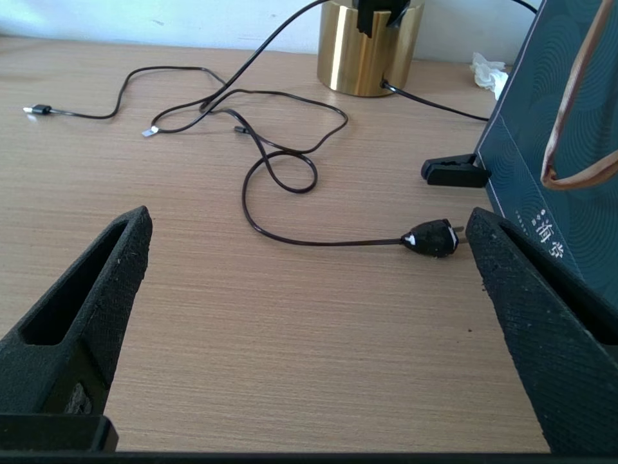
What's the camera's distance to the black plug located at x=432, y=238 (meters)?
Somewhere near 0.364m.
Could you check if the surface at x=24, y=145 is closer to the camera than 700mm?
yes
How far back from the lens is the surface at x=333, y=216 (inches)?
15.7in or so.
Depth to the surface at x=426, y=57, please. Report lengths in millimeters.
The surface at x=426, y=57 sits about 660mm away.
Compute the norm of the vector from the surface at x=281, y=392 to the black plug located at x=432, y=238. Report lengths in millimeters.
It's about 180mm.
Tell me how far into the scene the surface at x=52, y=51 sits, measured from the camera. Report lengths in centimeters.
Roughly 58.0cm.
